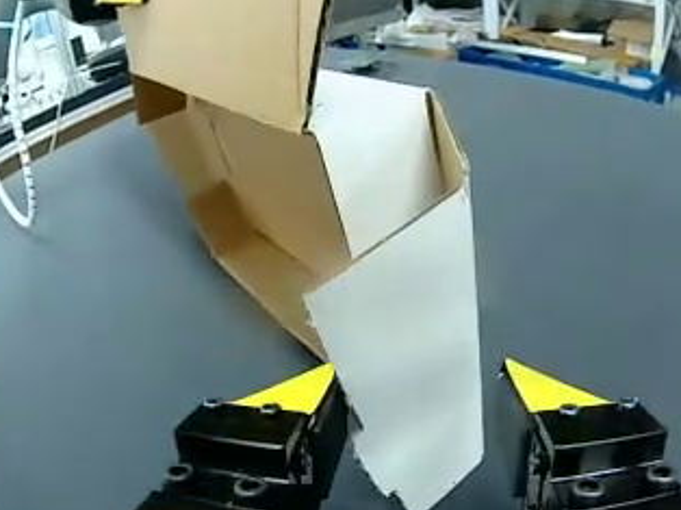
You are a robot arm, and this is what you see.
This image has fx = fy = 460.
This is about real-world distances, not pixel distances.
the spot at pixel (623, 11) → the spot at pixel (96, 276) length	2.834 meters
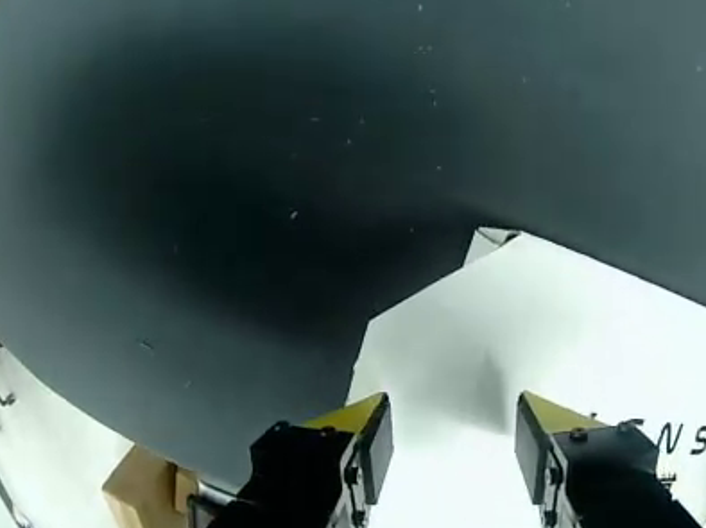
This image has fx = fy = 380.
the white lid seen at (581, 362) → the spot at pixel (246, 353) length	0.149 meters
